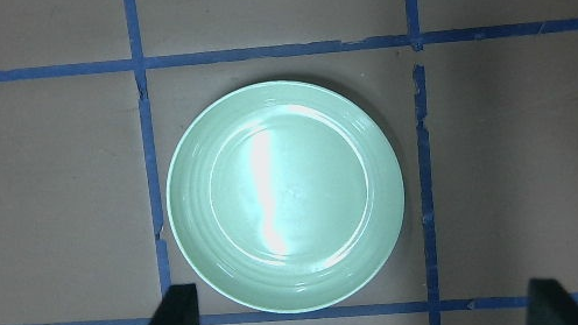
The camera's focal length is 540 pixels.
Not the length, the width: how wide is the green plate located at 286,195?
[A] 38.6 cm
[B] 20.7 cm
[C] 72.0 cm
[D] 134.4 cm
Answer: B
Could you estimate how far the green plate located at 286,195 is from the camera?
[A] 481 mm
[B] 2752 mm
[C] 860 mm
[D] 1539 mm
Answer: A
